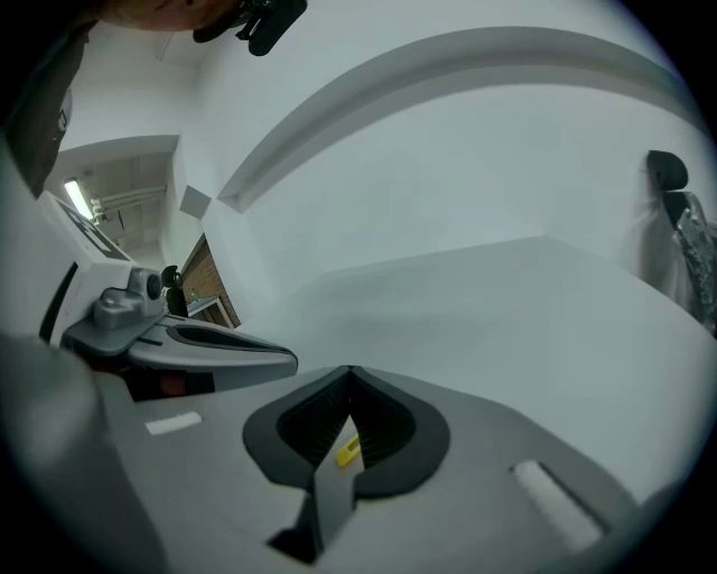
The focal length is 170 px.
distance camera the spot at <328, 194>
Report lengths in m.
0.731m.

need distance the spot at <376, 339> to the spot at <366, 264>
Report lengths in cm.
56.0cm.

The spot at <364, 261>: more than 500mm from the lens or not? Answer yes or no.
Yes.

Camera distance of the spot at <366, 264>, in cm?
78.9cm.

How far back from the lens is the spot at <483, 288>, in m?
0.281m.

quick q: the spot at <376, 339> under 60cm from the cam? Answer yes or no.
Yes.

